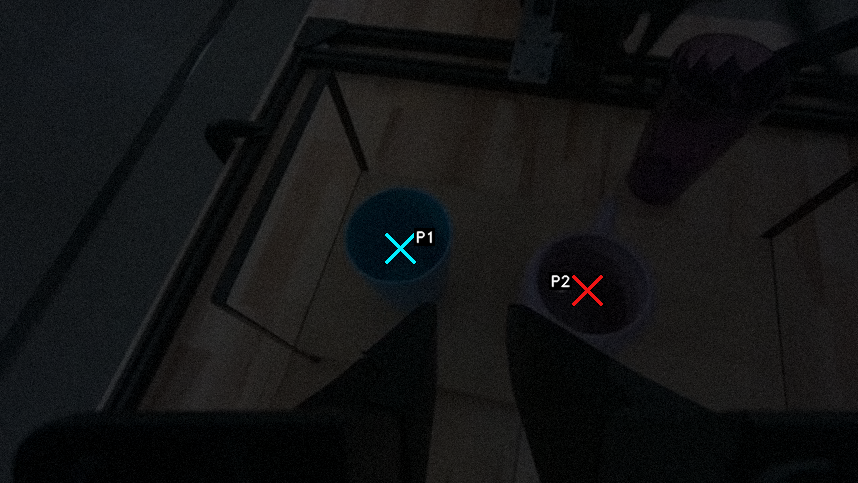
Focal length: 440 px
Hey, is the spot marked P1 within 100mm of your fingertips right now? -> no
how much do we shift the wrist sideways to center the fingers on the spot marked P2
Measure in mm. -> Roughly 114mm right.
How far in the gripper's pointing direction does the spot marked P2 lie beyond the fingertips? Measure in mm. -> Close to 220mm.
